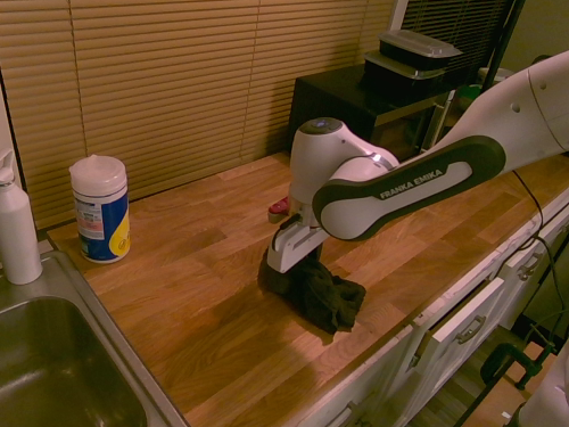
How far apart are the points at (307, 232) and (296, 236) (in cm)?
4.0
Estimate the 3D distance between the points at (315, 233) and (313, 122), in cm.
21.4
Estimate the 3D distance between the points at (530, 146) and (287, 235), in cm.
37.6
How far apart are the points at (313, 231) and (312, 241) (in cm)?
2.1
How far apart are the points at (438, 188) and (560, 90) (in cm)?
16.2
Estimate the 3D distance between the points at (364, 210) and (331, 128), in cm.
15.4
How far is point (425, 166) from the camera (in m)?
0.564
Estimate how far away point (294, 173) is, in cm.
76.5
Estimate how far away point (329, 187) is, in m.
0.649
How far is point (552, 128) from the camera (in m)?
0.521
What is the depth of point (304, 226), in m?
0.797
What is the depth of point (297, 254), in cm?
81.7
